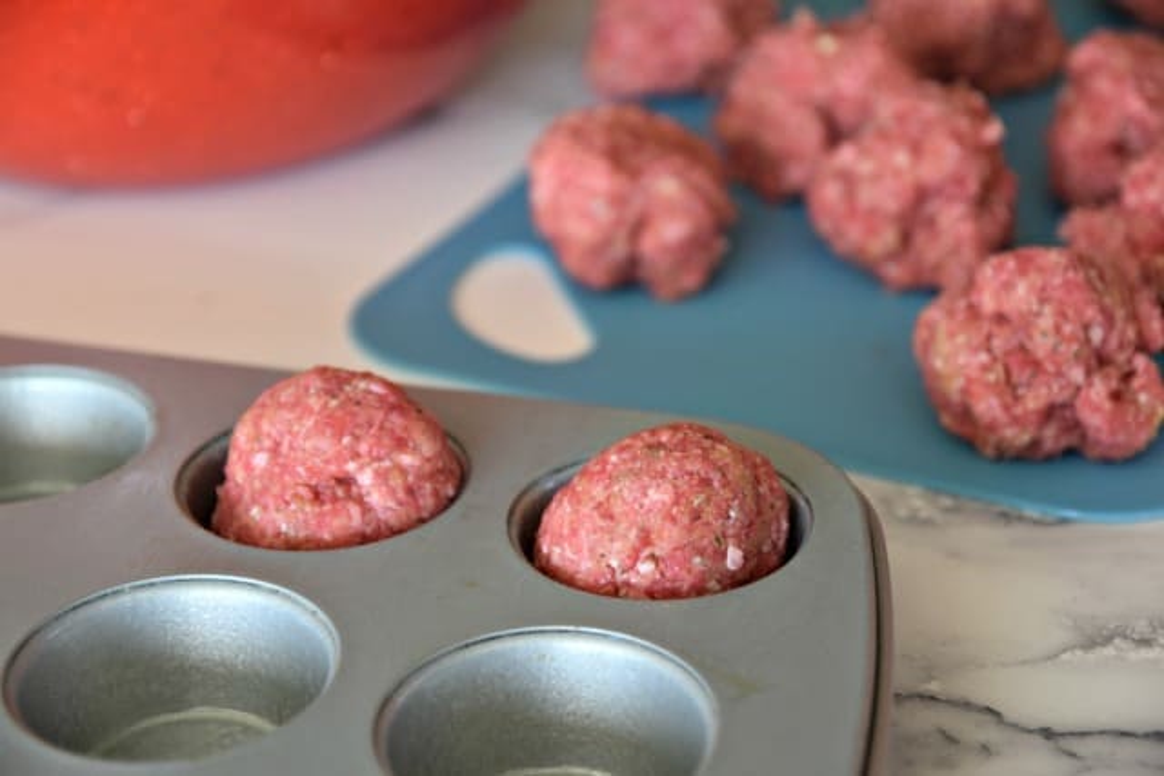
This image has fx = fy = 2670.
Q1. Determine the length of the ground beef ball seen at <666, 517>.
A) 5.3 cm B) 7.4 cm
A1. A) 5.3 cm

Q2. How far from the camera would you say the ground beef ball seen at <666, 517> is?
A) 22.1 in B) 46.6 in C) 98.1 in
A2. A) 22.1 in

